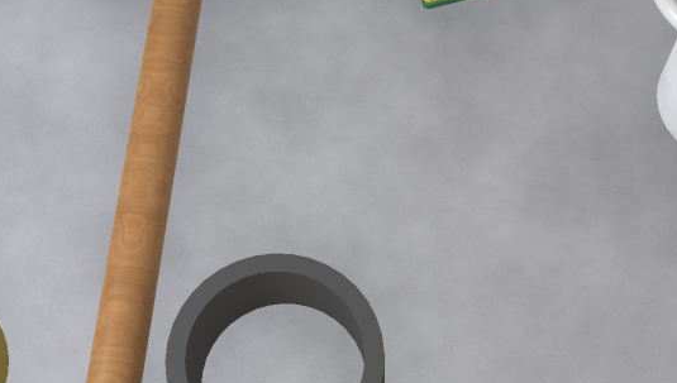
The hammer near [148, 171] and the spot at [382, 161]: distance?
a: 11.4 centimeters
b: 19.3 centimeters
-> a
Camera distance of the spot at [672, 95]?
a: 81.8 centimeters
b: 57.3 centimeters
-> b
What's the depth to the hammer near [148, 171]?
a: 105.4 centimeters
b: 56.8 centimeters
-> b
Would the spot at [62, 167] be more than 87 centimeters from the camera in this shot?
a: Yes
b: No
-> b
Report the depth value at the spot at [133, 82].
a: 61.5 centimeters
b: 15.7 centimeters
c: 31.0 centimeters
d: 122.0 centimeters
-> a
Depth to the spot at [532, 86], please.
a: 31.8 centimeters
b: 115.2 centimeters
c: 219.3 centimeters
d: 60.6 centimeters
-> d
